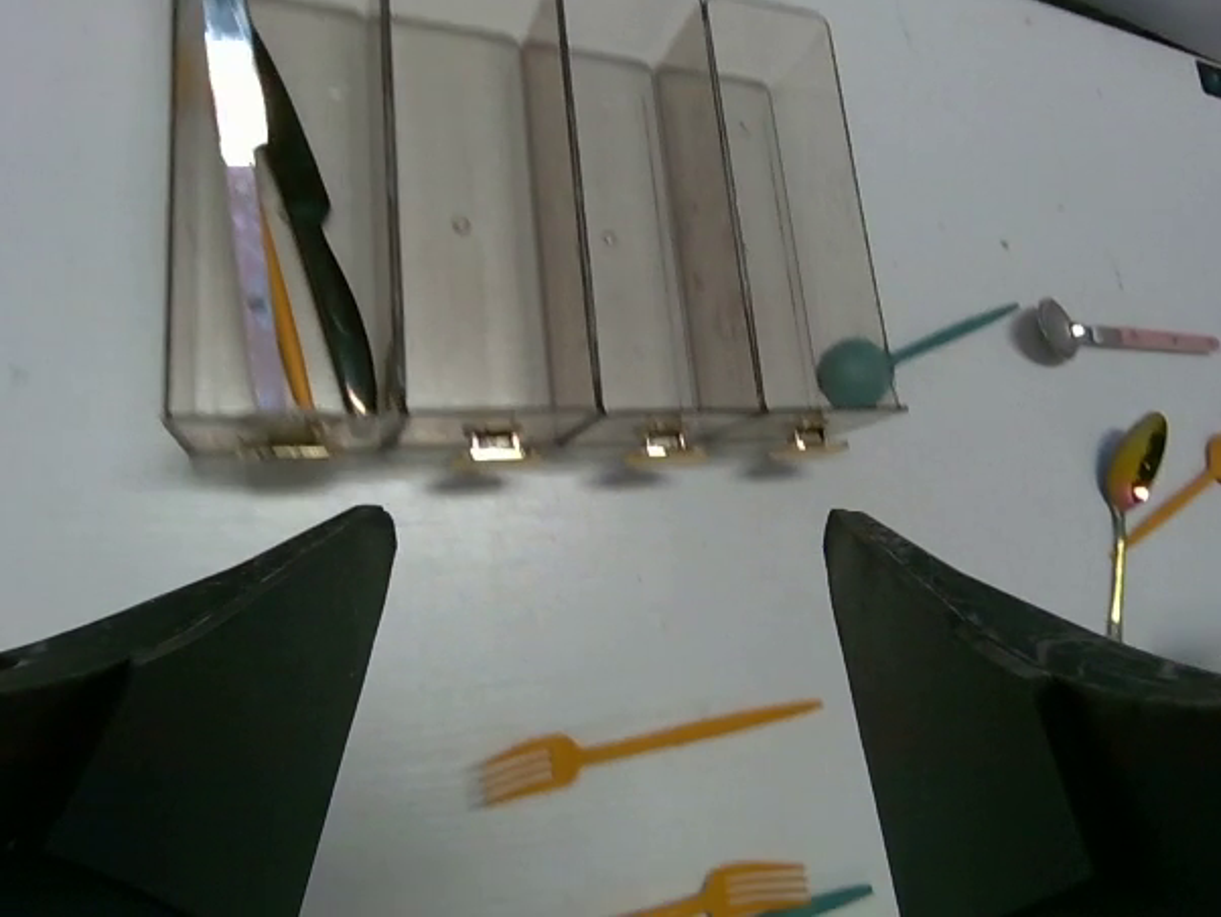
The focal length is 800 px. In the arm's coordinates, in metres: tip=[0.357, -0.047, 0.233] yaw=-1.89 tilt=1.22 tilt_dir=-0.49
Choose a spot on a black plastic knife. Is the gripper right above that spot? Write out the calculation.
Black plastic knife: pixel (321, 248)
Where the gripper would land: (416, 611)
Gap right in the picture ≈ -0.056 m
Gap up in the picture ≈ 0.156 m
Picture right, in the arm's axes = (cos(yaw), sin(yaw)) = (cos(-1.89), sin(-1.89)) = (-0.314, -0.949)
Picture up, in the arm's axes = (-sin(yaw), cos(yaw)) = (0.949, -0.314)
Move = gap right × picture right + gap up × picture up = -0.056 × (-0.314, -0.949) + 0.156 × (0.949, -0.314) = (0.166, 0.004) m
New position = tip + move = (0.357, -0.047) + (0.166, 0.004) = (0.523, -0.043) m
Distance to move = √(0.166² + 0.004²) = 0.166 m
Lined up (within 0.02 m)? 0.166 ≥ 0.02, so no
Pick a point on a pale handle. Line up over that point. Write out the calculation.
Pale handle: pixel (254, 289)
Where the gripper would land: (416, 611)
Gap right in the picture ≈ -0.079 m
Gap up in the picture ≈ 0.124 m
Picture right, in the arm's axes = (cos(yaw), sin(yaw)) = (cos(-1.89), sin(-1.89)) = (-0.314, -0.949)
Picture up, in the arm's axes = (-sin(yaw), cos(yaw)) = (0.949, -0.314)
Move = gap right × picture right + gap up × picture up = -0.079 × (-0.314, -0.949) + 0.124 × (0.949, -0.314) = (0.142, 0.036) m
New position = tip + move = (0.357, -0.047) + (0.142, 0.036) = (0.499, -0.011) m
Distance to move = √(0.142² + 0.036²) = 0.146 m
Already lined up (within 0.02 m)? 0.146 ≥ 0.02, so no
